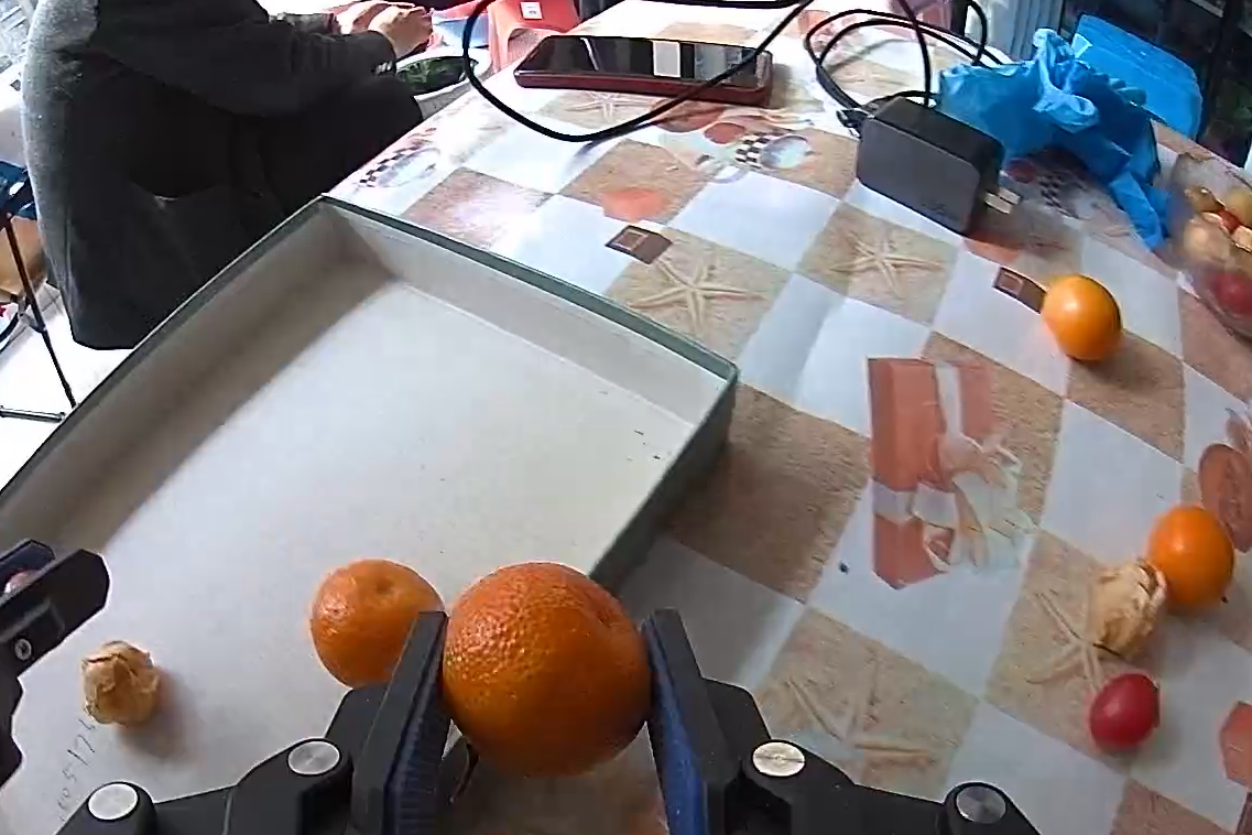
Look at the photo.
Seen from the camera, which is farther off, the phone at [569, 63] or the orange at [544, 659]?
phone

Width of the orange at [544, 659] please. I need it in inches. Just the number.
1.2

